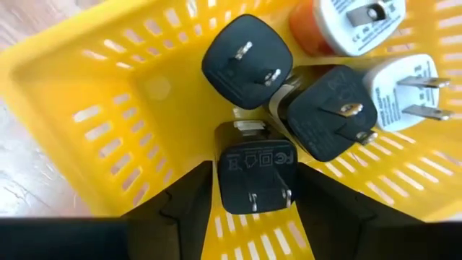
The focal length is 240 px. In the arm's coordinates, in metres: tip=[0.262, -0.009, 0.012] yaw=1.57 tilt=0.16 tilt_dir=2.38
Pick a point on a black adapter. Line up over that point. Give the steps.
Black adapter: at (254, 180)
Where the gripper would land: (254, 171)
Error right in the image ≈ -0.005 m
Error up in the image ≈ 0.005 m, after correcting for the viewing angle (in raw pixels, the point is below the landing spot)
Image right, in the arm's axes = (cos(yaw), sin(yaw)) = (cos(1.57), sin(1.57)) = (0.001, 1.000)
Image up, in the arm's axes = (-sin(yaw), cos(yaw)) = (-1.000, 0.001)
Move = error right * image right + error up * image up = -0.005 * (0.001, 1.000) + 0.005 * (-1.000, 0.001) = (-0.005, -0.005) m
Goal = tip + move = (0.262, -0.009) + (-0.005, -0.005) = (0.257, -0.014) m
Length of the move = sqrt((-0.005)^2 + (-0.005)^2) = 0.007 m
Already lined up (within 0.02 m)? 0.007 < 0.02, so yes
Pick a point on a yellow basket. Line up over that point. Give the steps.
Yellow basket: at (108, 94)
Where the gripper would land: (254, 171)
Error right in the image ≈ -0.061 m
Error up in the image ≈ 0.035 m
Image right, in the arm's axes = (cos(yaw), sin(yaw)) = (cos(1.57), sin(1.57)) = (0.001, 1.000)
Image up, in the arm's axes = (-sin(yaw), cos(yaw)) = (-1.000, 0.001)
Move = error right * image right + error up * image up = -0.061 * (0.001, 1.000) + 0.035 * (-1.000, 0.001) = (-0.035, -0.061) m
Goal = tip + move = (0.262, -0.009) + (-0.035, -0.061) = (0.227, -0.070) m
Length of the move = sqrt((-0.035)^2 + (-0.061)^2) = 0.070 m
Already lined up (within 0.02 m)? 0.070 >= 0.02, so no
